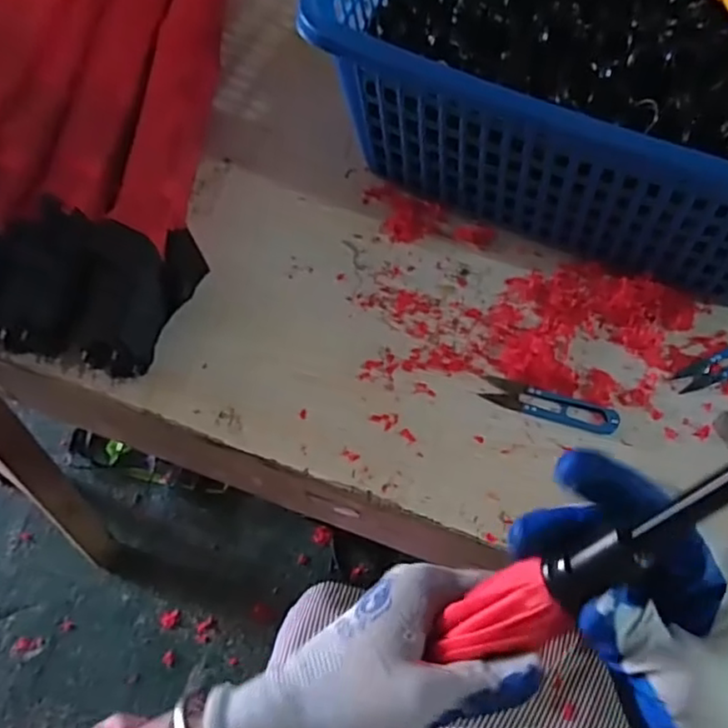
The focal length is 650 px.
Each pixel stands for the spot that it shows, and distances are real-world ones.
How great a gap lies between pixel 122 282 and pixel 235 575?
2.536 feet

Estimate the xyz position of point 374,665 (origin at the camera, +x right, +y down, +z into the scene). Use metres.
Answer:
(0.004, 0.127, 0.260)

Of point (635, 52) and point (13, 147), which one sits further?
point (13, 147)

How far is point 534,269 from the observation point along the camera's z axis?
594 millimetres

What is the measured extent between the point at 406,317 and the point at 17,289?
30.6cm

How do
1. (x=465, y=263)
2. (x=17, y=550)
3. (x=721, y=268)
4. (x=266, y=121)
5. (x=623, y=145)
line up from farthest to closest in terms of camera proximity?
(x=17, y=550), (x=266, y=121), (x=465, y=263), (x=721, y=268), (x=623, y=145)

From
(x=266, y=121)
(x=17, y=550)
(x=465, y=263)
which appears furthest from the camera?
(x=17, y=550)

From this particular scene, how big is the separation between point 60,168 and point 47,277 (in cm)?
11.0

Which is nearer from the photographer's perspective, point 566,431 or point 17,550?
point 566,431

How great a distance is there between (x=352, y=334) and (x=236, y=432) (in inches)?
5.04

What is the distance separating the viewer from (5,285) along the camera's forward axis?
1.865 feet

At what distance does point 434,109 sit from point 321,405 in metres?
0.246

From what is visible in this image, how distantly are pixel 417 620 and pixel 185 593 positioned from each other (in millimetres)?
973

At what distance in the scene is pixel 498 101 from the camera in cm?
49.4

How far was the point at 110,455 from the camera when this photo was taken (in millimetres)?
1274

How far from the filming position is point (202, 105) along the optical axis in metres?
0.688

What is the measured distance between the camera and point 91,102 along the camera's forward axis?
652 millimetres

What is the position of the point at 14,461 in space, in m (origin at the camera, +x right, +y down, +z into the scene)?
(-0.493, 0.147, 1.002)

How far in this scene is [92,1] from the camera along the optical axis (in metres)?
0.719

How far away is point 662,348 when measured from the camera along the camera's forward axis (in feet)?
1.789

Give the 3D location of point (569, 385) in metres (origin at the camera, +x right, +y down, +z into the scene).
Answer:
(0.172, 0.018, 0.523)

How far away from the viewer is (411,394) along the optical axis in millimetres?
536

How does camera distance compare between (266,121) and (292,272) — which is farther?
(266,121)
